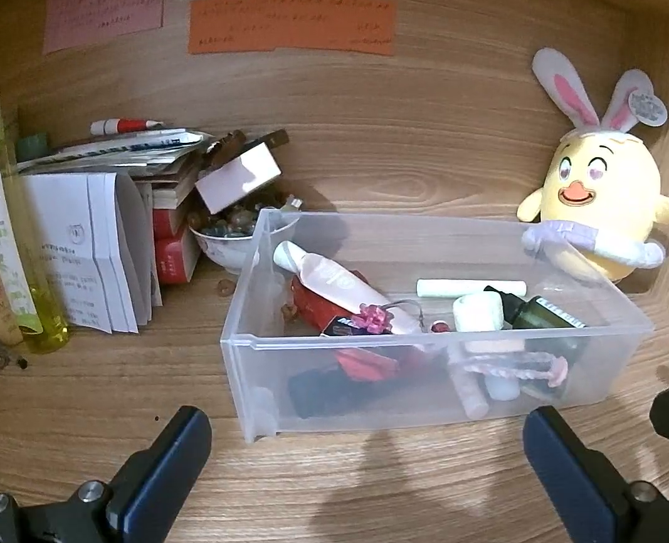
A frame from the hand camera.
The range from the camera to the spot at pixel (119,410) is 21.7 cm.
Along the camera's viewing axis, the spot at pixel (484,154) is 42.2 cm out.
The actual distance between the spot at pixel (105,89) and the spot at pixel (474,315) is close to 42.1 cm.
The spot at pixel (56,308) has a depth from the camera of 26.6 cm.
